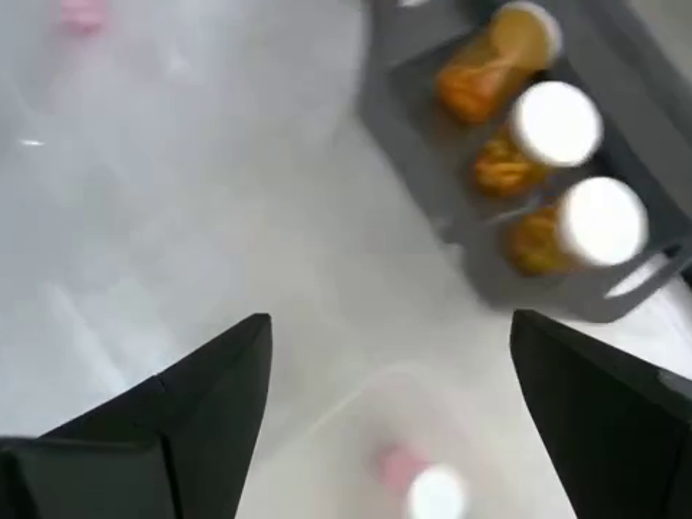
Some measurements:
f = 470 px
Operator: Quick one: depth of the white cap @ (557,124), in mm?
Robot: I'd estimate 237 millimeters.
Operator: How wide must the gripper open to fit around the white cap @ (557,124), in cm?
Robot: About 4.7 centimeters.
